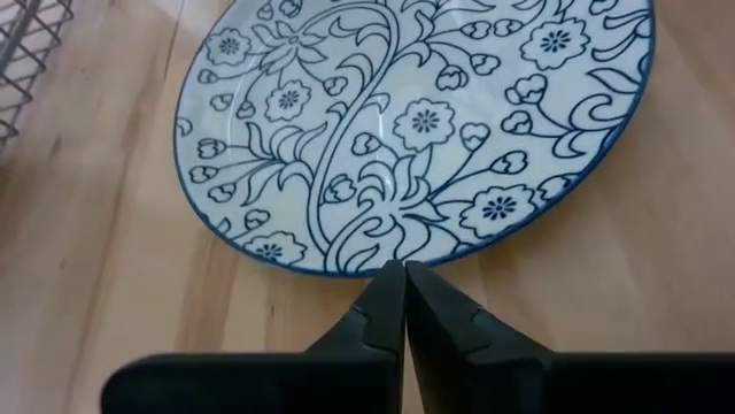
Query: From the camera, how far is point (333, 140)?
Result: Maybe 6.6 inches.
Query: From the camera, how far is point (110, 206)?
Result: Maybe 8.1 inches.
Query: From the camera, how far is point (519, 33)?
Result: Maybe 6.2 inches.
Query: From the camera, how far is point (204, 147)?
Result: Maybe 7.2 inches.
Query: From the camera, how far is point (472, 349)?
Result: Maybe 2.3 inches.
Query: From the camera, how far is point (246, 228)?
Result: Maybe 6.1 inches.
